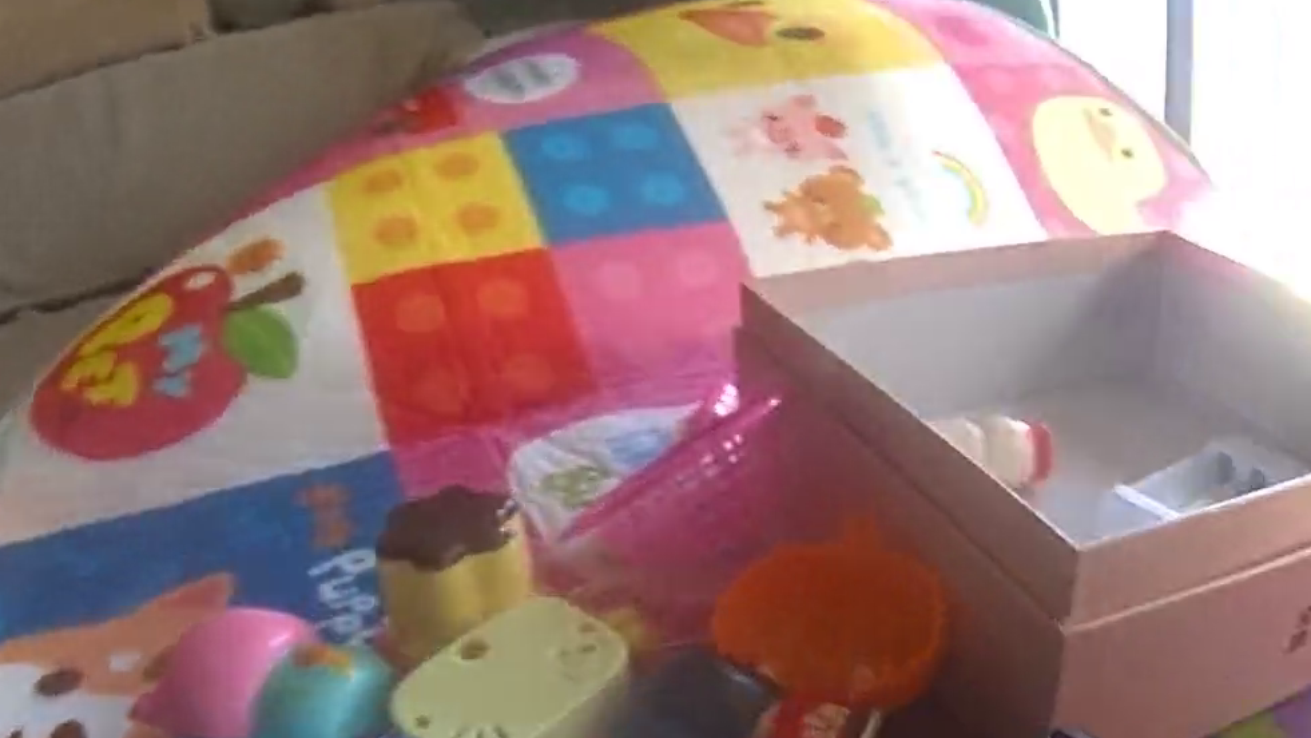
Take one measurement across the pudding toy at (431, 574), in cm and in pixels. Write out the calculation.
Actual size ~ 4.3 cm
Edge pixels: (379, 593), (527, 542)
Size in the image = sqrt((527 - 379)**2 + (593 - 542)**2) = 157 px
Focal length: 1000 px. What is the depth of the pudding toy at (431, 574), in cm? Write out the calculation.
Distance = focal length * actual size / size in the image = 1000 * 4.3 / 157 = 27.4 cm
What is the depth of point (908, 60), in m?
0.609
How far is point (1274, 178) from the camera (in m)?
2.357
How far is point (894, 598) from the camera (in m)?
0.234
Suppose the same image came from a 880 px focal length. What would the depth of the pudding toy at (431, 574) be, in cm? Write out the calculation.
Distance = focal length * actual size / size in the image = 880 * 4.3 / 157 = 24.1 cm
